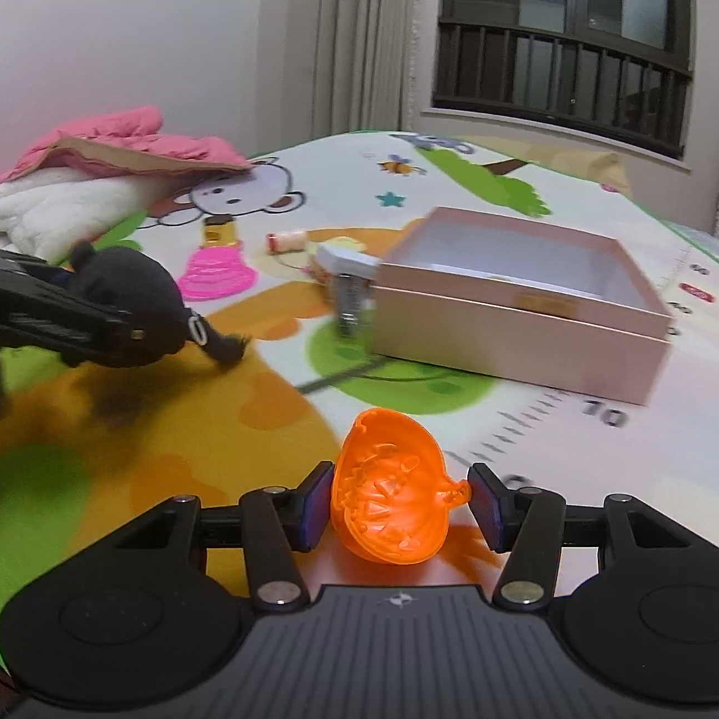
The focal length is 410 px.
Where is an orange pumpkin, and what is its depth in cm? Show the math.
Location: (392, 492)
Edges: (337, 461), (448, 521)
Size in the image = √((448 − 337)² + (521 − 461)²) = 126 px
Physical size ≈ 4.1 cm
Distance = focal length × physical size ÷ size in the image = 410 × 4.1 ÷ 126 = 13.3 cm
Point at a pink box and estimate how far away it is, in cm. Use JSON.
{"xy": [511, 332], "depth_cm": 24.6}
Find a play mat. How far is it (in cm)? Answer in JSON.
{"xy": [505, 182], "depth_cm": 69.9}
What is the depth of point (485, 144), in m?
0.827
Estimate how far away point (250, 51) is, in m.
1.131
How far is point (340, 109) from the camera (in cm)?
180.7
